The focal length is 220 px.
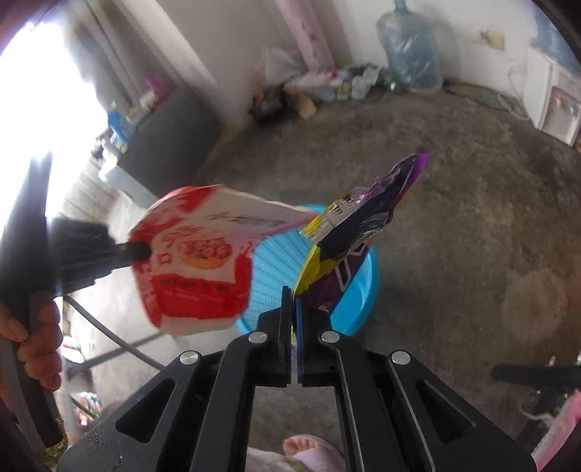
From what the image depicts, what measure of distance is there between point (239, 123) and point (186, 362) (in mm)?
1255

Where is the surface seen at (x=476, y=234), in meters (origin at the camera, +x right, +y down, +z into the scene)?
(0.461, -0.011, 0.434)

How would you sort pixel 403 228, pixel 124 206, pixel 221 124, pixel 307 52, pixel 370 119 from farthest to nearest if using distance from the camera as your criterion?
pixel 124 206, pixel 221 124, pixel 307 52, pixel 370 119, pixel 403 228

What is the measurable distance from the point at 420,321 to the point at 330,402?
0.28 metres

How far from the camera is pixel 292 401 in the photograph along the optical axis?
43.0 cm

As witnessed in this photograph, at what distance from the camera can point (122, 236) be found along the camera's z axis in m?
1.15

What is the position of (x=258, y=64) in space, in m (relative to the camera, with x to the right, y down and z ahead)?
(-0.214, -0.934, 0.899)

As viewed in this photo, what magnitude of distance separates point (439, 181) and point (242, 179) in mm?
712

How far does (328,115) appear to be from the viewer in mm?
839

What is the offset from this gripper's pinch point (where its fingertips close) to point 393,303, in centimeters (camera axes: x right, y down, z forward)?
(21.5, 11.1, 32.7)

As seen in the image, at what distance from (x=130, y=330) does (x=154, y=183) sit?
68.2cm

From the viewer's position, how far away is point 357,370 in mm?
62

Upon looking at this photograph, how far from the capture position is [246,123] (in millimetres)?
1063

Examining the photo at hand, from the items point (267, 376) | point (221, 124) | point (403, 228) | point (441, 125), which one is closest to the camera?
point (267, 376)

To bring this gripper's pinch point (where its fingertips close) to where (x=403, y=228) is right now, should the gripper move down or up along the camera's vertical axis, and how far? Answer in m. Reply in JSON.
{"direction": "up", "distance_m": 0.061}

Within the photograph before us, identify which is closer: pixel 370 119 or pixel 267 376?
pixel 267 376

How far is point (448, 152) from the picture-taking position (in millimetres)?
558

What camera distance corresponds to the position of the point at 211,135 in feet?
3.46

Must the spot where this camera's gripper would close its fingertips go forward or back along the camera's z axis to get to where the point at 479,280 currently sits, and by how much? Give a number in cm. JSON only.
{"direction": "forward", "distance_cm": 26.1}

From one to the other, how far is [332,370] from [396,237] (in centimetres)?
51.0

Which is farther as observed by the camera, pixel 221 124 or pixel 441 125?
pixel 221 124

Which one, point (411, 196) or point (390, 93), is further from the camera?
point (390, 93)

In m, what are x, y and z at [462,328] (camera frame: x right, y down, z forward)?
(0.367, 0.202, 0.365)

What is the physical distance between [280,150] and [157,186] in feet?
1.82

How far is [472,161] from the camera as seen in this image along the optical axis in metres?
0.51

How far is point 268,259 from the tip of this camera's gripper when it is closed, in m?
0.30

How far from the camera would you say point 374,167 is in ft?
2.08
